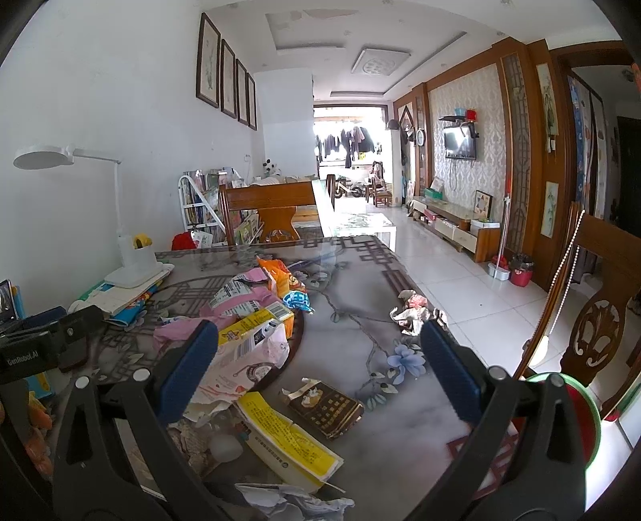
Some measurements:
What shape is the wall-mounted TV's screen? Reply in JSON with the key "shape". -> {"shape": "rectangular"}
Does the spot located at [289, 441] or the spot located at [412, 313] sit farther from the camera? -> The spot located at [412, 313]
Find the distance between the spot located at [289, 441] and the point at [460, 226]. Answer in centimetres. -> 284.0cm
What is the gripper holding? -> The gripper isn't holding anything.
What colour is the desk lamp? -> The desk lamp is white.
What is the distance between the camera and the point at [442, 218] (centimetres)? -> 289.5cm
